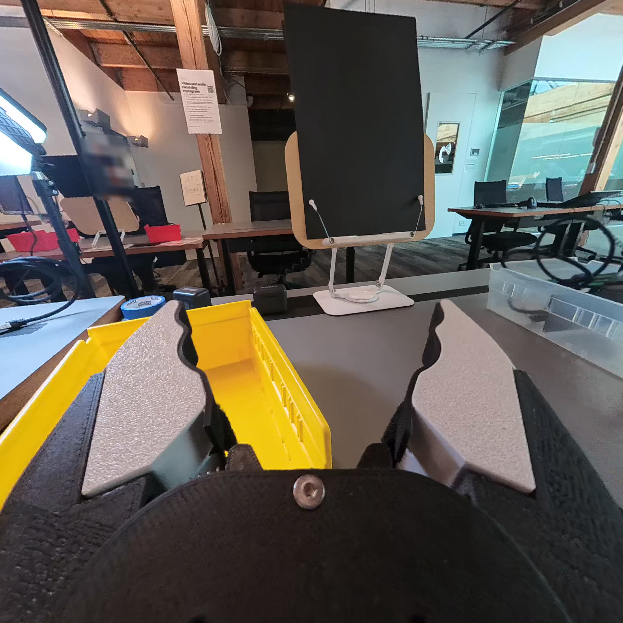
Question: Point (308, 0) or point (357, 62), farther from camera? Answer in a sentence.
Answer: Point (308, 0) is further away.

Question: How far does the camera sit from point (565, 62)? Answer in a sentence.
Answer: The depth is 398.3 cm.

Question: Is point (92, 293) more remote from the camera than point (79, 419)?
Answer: Yes

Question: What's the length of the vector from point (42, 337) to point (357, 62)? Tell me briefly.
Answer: Looks like 80.5 cm.

